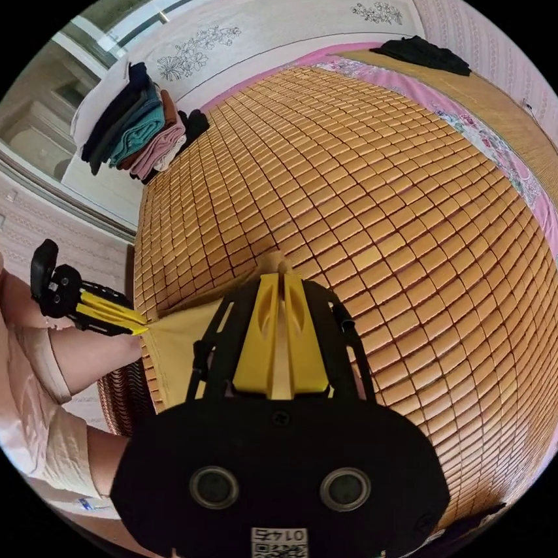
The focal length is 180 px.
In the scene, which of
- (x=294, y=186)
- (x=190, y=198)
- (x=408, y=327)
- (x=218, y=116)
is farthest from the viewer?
(x=218, y=116)

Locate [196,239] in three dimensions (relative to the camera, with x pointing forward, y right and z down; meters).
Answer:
(0.316, -0.154, -0.073)

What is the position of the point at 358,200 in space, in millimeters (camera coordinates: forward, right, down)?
(229, 111, -110)

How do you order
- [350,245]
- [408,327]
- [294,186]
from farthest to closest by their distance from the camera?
[294,186] → [350,245] → [408,327]

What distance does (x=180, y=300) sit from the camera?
0.294 metres

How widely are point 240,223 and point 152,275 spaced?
0.234 meters

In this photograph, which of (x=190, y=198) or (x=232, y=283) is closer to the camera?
(x=232, y=283)

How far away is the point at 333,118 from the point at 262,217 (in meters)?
0.278

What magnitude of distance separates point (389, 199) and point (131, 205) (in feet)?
5.544

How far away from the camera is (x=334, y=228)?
233mm

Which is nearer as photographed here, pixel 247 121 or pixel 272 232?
pixel 272 232

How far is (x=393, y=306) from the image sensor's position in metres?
0.185

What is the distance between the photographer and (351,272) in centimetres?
21.2

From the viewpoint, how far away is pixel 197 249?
30.7cm

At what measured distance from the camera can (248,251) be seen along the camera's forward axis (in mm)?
269

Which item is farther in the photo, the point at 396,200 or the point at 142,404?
the point at 142,404

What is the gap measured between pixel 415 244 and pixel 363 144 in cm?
20.4

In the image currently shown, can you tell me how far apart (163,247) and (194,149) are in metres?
0.331

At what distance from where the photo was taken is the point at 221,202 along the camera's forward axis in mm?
320

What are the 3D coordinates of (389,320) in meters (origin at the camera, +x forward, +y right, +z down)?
(0.183, 0.126, 0.048)

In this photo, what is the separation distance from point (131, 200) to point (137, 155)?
100.5cm

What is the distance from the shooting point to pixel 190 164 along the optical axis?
0.410 meters

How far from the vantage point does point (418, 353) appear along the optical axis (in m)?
0.160
